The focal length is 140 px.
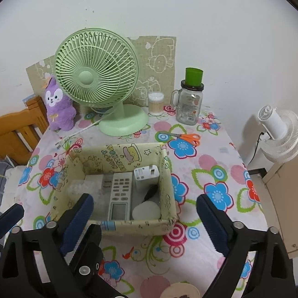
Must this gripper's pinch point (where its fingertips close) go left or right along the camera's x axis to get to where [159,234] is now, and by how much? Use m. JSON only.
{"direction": "right", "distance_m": 0.023}

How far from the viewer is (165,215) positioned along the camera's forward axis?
205 mm

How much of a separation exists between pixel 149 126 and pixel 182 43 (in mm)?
329

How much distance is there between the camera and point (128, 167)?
304mm

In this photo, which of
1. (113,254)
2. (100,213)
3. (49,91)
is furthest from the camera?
(49,91)

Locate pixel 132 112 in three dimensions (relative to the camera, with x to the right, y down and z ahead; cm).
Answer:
(-5.7, -12.7, 48.3)

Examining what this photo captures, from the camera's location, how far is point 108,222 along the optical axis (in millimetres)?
166

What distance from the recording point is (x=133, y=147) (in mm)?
271

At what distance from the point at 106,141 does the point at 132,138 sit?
0.079 m

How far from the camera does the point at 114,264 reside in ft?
0.633

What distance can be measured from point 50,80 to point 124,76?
353mm

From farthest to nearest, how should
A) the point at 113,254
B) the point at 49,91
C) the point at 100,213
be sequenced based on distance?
the point at 49,91 > the point at 100,213 > the point at 113,254

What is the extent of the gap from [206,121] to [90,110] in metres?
0.467

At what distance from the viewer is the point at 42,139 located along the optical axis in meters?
0.455

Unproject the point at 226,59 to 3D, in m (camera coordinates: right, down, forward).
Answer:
(0.310, -0.358, 0.415)

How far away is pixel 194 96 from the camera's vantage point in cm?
38.7

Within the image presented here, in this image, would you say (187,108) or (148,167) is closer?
(148,167)

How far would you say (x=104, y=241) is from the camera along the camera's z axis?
225 mm

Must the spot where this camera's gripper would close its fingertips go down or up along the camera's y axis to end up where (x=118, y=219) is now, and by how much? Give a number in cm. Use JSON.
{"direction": "down", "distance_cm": 8.6}

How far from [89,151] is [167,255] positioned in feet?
0.843

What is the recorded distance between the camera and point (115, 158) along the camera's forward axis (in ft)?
0.944

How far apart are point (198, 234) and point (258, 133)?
82.6 centimetres

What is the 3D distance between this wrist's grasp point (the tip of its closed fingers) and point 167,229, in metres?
0.111

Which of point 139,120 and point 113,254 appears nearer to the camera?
point 113,254

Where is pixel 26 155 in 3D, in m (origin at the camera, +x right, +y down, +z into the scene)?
(-0.788, 0.028, 0.651)

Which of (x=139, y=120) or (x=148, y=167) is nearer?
(x=148, y=167)

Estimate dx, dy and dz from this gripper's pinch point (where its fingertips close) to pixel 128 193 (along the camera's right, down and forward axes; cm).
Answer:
(-3.9, 4.5, 14.4)
